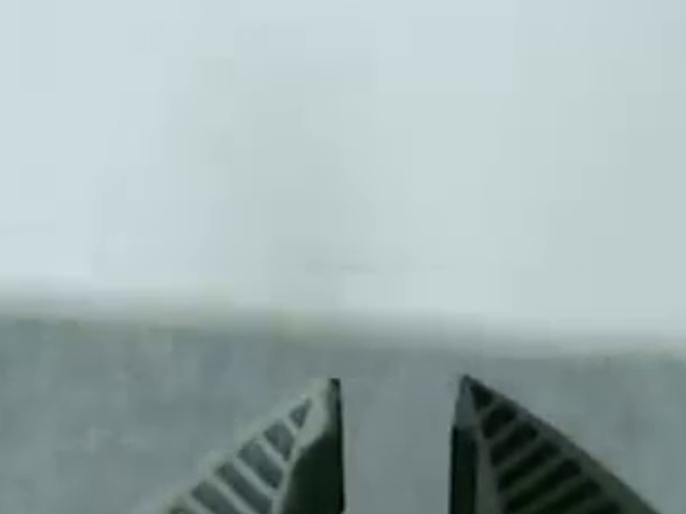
- At what distance from the camera does the spot at pixel (482, 299) appear? I need it in cm.
- Roughly 44.9 cm.
- How far back from the lens is the spot at pixel (635, 221)? I need it in cm.
- I'd estimate 41.8 cm.
- Could you tell me how far apart the spot at pixel (250, 74) and the spot at pixel (116, 183) really are? I need it in cm.
- Just about 7.4 cm.
- I want to know how far the spot at pixel (330, 159) is from the spot at pixel (482, 299). I need it in cm.
- Approximately 10.2 cm.
- Kindly provide the distance between the spot at pixel (635, 221) and the spot at pixel (344, 154). I need it in cm.
- The distance is about 12.7 cm.
- distance camera the spot at pixel (511, 221)
I need it in cm.
- Around 41.7 cm.
- distance from camera to the spot at pixel (330, 159)? I need it in cm.
- It's about 39.7 cm away.
